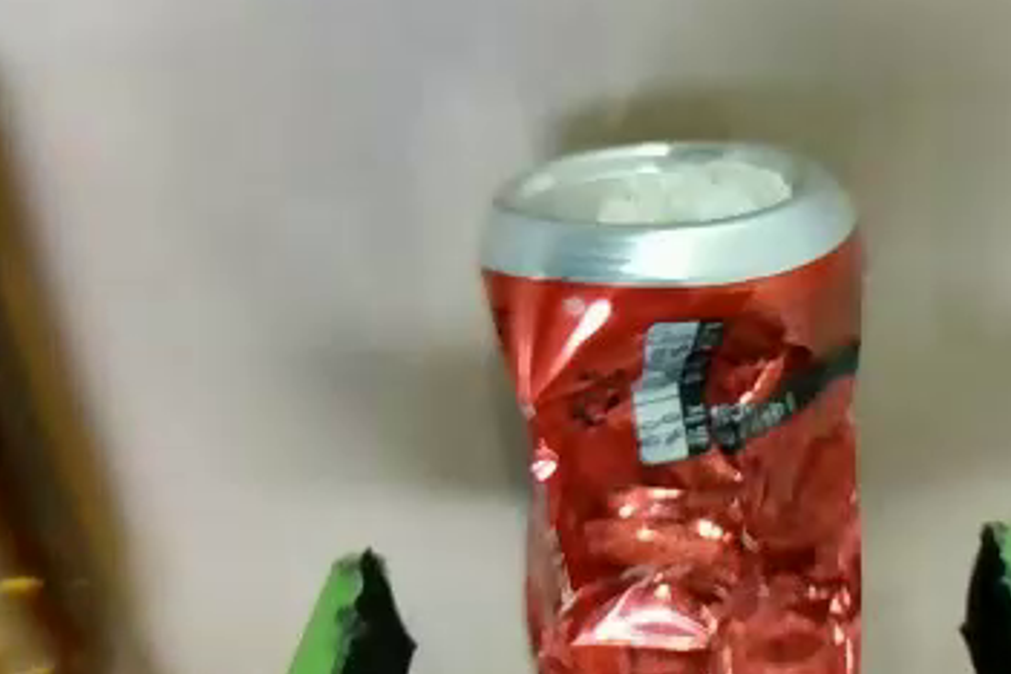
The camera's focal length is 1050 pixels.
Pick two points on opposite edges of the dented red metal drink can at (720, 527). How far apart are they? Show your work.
Actual span: about 4.6 cm
Edges: (528, 527), (859, 527)
Apparent span = 859 - 528 = 331 px
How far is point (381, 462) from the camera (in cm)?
18.2
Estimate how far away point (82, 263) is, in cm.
17.1
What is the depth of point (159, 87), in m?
0.159
